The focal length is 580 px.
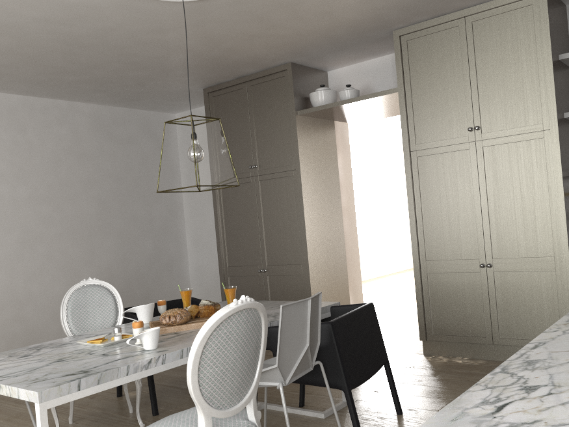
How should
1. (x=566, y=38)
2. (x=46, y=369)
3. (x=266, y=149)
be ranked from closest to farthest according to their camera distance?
(x=46, y=369), (x=566, y=38), (x=266, y=149)

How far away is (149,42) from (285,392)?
2.52 metres

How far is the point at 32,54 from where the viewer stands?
405 centimetres

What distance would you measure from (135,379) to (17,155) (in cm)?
358

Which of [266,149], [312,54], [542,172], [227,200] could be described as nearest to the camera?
[542,172]

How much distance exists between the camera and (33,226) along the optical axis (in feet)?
16.7

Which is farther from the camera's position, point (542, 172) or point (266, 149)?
point (266, 149)

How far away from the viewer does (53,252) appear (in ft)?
17.2

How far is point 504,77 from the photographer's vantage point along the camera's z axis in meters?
3.75

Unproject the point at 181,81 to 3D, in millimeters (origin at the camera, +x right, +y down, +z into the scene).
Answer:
(-902, -1162, 5101)

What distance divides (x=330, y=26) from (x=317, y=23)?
0.13m

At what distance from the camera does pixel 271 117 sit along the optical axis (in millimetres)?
4982

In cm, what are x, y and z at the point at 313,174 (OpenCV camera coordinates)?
(25, -33, 492)

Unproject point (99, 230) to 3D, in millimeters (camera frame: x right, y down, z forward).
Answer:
(-1798, 168, 5615)

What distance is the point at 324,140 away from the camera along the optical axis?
5093 millimetres

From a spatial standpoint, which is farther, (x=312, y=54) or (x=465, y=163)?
(x=312, y=54)

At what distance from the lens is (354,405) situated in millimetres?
2551

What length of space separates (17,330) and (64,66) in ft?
7.37

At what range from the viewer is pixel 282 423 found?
3025mm

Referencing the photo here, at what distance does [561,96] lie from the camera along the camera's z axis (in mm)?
3667

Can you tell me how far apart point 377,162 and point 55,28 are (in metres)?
7.10

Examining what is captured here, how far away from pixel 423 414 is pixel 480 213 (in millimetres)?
1514

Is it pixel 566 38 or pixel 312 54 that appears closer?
pixel 566 38
